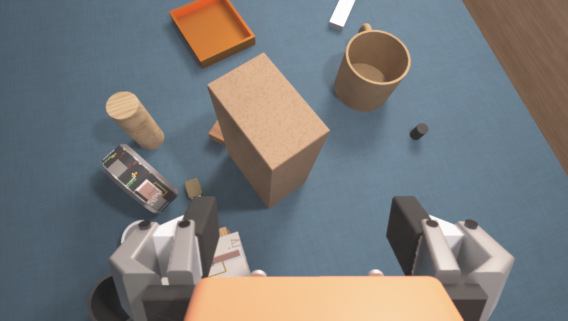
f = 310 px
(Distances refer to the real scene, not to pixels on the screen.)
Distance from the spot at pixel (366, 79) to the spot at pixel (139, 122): 26.9 cm
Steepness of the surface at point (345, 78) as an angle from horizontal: 90°
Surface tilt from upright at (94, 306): 2°
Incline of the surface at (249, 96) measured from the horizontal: 0°
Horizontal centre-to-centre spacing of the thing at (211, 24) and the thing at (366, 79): 24.0 cm
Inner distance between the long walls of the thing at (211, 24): 8.1 cm
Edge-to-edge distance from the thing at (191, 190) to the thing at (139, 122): 6.4 cm
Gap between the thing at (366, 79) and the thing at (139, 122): 24.8 cm
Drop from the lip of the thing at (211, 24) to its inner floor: 1.3 cm
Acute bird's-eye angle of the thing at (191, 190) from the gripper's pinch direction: 68°
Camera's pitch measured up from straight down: 19°
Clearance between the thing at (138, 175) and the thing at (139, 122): 1.4 cm
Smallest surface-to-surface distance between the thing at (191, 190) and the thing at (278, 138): 5.1 cm
